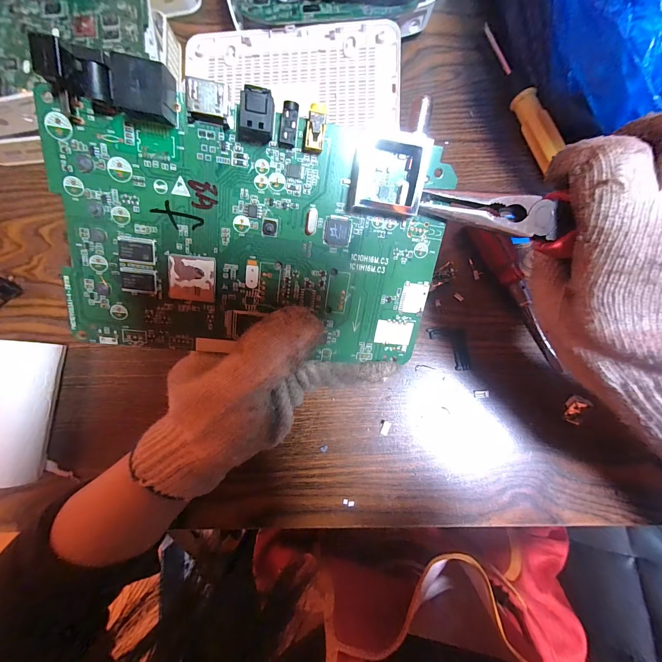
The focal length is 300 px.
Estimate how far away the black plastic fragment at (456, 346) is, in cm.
24.9
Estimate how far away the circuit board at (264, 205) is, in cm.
13.0
